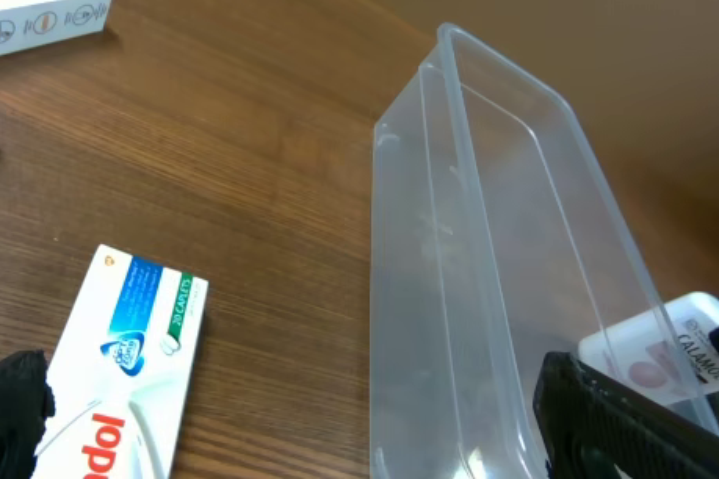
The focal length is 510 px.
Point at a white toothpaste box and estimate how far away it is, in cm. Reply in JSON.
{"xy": [118, 371], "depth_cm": 18.8}
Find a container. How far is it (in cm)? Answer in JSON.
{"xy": [473, 202], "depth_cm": 23.9}
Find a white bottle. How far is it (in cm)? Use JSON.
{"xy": [636, 362], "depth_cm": 26.7}
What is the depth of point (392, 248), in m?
0.31
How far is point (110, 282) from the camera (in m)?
0.21
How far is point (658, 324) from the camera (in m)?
0.27
